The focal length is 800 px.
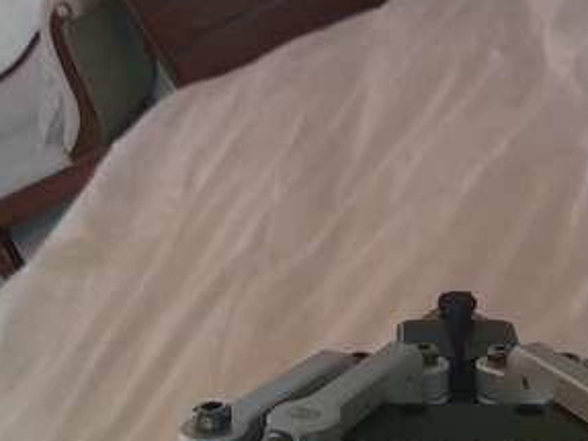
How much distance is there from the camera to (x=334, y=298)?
0.763 m

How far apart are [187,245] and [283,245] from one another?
0.185m

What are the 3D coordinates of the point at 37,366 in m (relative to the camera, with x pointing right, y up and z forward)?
(-0.285, -0.162, 0.975)

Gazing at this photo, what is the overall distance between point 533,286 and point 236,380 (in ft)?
0.890

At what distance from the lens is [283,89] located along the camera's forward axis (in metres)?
1.401

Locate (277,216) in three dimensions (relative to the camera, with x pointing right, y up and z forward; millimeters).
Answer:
(-17, 6, 970)

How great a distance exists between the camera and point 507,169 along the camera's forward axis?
0.785 meters

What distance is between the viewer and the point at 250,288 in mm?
856

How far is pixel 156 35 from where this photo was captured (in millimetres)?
3290

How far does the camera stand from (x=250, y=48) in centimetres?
325.2

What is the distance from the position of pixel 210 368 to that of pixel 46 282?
483 mm

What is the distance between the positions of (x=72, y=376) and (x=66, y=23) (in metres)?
2.407

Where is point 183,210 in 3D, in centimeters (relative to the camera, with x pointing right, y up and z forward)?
(-15.1, 1.6, 116.1)

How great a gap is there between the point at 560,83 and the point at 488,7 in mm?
423

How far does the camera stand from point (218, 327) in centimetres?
82.1

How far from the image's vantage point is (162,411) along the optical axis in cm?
75.6

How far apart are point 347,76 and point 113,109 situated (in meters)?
2.224

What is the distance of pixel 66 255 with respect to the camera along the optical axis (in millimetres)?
1243
